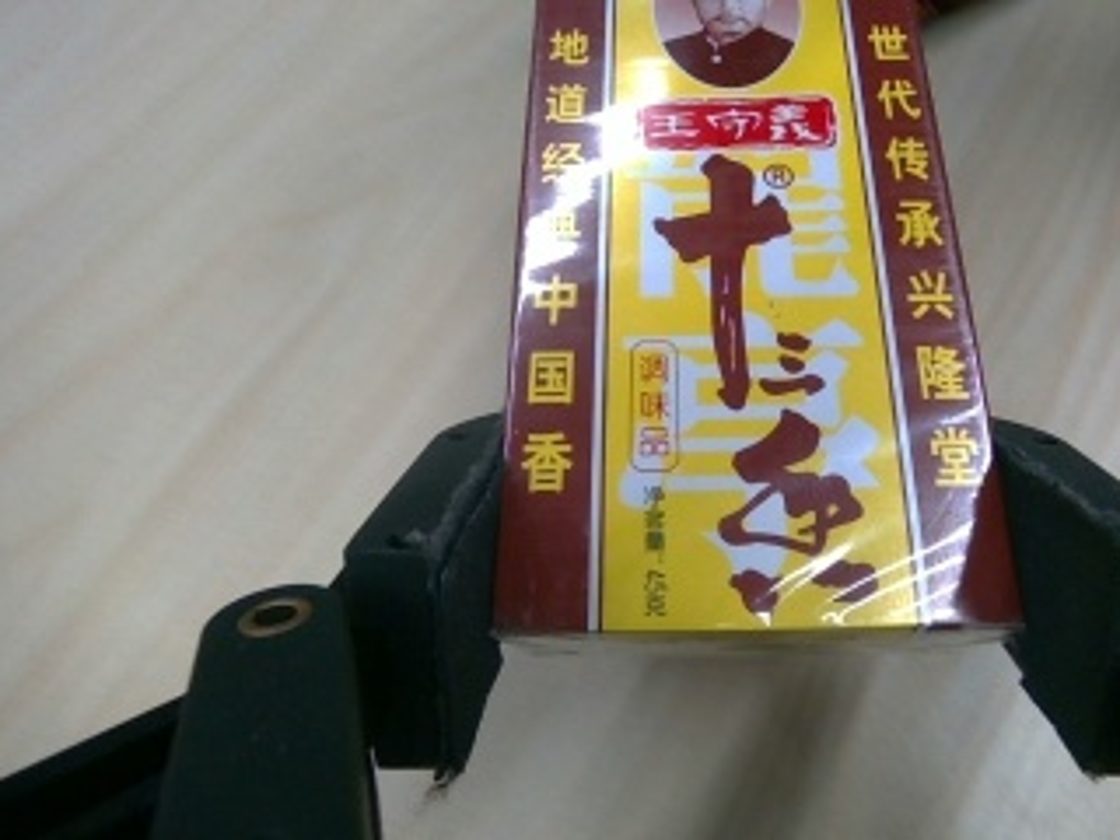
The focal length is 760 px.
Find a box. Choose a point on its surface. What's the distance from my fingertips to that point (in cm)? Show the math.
Where the fingertips would meet: at (740, 470), depth ~ 11.4 cm
Box: at (754, 491), depth ~ 7.7 cm
Ahead = object depth - fingertip depth = 7.7 - 11.4 = -3.7 cm
Right of the fingertips ~ -0.2 cm
Down from the fingertips ~ 0.0 cm
Total distance = sqrt(ahead**2 + right**2 + down**2) = sqrt((-3.7)**2 + (-0.2)**2 + 0.0**2) = 3.7 cm
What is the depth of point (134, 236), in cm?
19.7
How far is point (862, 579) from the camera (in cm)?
7.5
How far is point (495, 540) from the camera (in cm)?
7.8
